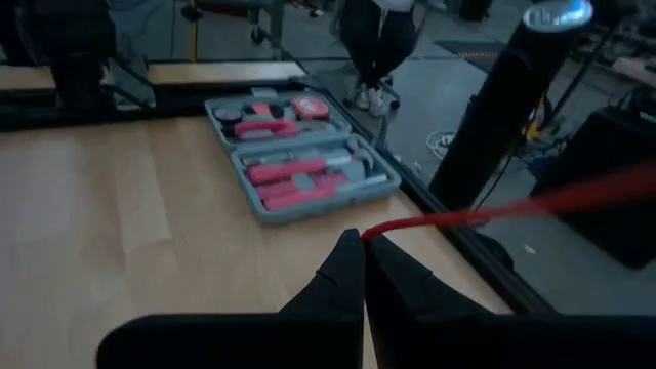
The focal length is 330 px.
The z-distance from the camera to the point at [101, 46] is 40.1 centimetres.
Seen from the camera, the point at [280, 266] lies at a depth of 34.1 centimetres.
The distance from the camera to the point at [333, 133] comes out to 50.6 centimetres.
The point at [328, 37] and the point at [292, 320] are 367.3 centimetres apart.
